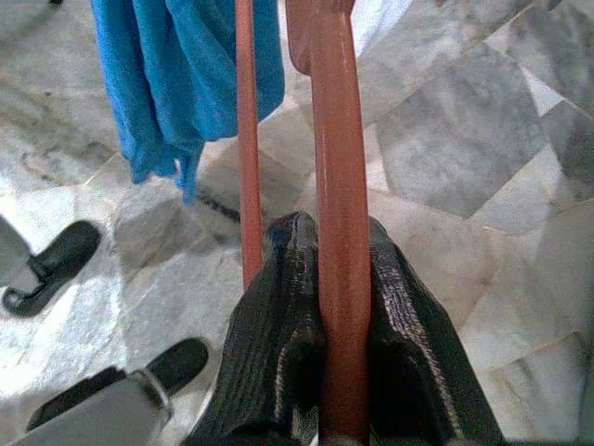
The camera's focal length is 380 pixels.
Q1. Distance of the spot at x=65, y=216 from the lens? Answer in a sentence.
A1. Its depth is about 68.5 cm.

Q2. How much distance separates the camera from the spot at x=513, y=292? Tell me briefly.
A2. Close to 81.4 cm.

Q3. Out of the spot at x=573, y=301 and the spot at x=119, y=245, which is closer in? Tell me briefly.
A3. Closer: the spot at x=119, y=245

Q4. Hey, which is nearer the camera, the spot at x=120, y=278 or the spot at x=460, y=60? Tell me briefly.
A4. Looks like the spot at x=120, y=278.

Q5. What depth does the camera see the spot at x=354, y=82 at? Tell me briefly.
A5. Roughly 7.2 cm.

